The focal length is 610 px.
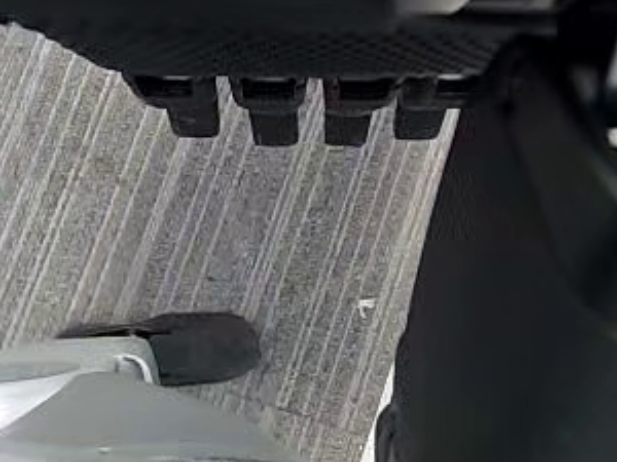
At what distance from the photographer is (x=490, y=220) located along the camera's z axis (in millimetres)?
61

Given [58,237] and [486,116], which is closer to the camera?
[486,116]

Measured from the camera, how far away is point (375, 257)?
620 mm

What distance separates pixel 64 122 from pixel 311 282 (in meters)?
0.281

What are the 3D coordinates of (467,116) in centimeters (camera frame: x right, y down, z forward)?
(1.7, -1.2, 6.6)

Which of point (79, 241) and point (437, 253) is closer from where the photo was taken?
point (437, 253)

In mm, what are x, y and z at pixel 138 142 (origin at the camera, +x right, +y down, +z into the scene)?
(-162, -85, 587)

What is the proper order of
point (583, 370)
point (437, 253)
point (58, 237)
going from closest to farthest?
1. point (583, 370)
2. point (437, 253)
3. point (58, 237)

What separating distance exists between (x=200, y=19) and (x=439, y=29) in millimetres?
26

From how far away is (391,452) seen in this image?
0.100 m

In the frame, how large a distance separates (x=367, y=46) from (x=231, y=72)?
0.062ft

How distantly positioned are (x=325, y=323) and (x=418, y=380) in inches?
21.06

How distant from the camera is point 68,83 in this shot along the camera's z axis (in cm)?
58.0

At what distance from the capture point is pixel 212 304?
589 millimetres

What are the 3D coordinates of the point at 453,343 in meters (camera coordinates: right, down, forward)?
(0.016, 0.013, 0.068)

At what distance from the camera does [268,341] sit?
0.596m

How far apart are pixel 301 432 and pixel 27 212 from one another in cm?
33.4

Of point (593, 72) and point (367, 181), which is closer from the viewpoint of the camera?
point (593, 72)

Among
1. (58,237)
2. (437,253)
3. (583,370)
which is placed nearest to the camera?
(583,370)

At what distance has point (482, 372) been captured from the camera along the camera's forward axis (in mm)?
64

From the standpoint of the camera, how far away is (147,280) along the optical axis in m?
0.581

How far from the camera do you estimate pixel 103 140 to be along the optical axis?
582 mm

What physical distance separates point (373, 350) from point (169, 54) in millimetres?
566
